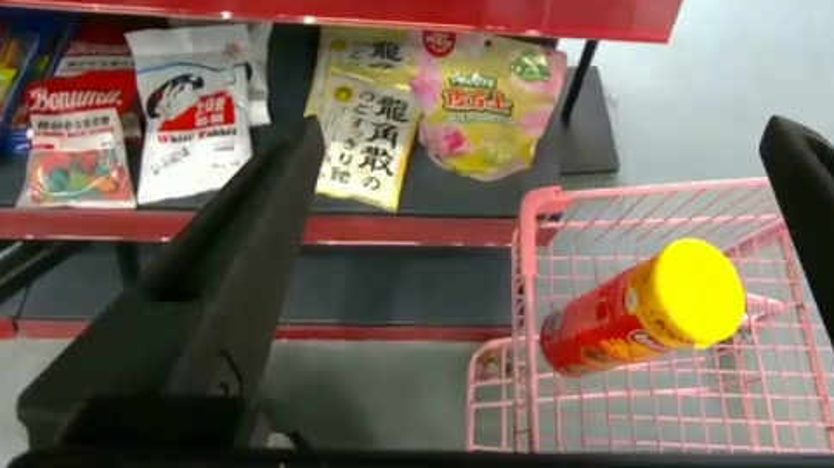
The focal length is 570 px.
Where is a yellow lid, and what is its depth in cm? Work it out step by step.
Position in the image: (696, 279)
Edges: (674, 244), (722, 338)
Apparent span = √((722 - 674)² + (338 - 244)²) = 106 px
True span ≈ 6.5 cm
Depth = focal length × true span / apparent span = 570 × 6.5 / 106 = 35.0 cm
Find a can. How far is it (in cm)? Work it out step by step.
Position in the image: (664, 309)
Edges: (620, 274), (660, 353)
Apparent span = √((660 - 620)² + (353 - 274)²) = 89 px
True span ≈ 5.9 cm
Depth = focal length × true span / apparent span = 570 × 5.9 / 89 = 37.8 cm
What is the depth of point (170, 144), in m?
0.685
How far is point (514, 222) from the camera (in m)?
0.695
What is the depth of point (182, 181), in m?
0.685
